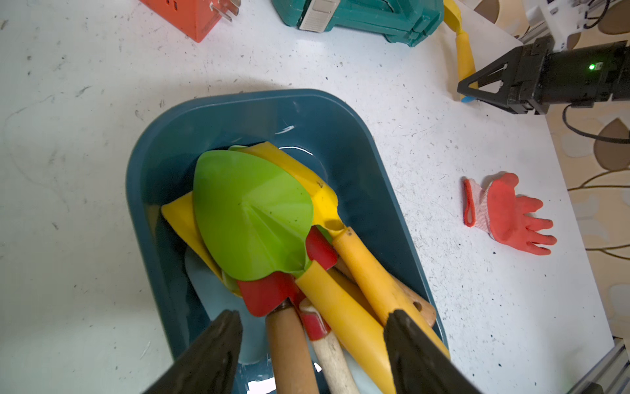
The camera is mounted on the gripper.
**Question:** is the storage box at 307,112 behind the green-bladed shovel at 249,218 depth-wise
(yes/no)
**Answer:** yes

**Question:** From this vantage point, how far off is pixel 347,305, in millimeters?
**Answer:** about 131 millimeters

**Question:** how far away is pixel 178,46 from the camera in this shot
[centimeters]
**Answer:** about 19.2 centimeters

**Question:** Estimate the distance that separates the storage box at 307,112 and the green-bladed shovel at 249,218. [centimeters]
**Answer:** about 10.6 centimeters

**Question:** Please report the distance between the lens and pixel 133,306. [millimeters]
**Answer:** about 145 millimeters

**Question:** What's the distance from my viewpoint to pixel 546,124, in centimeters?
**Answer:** about 55.4 centimeters

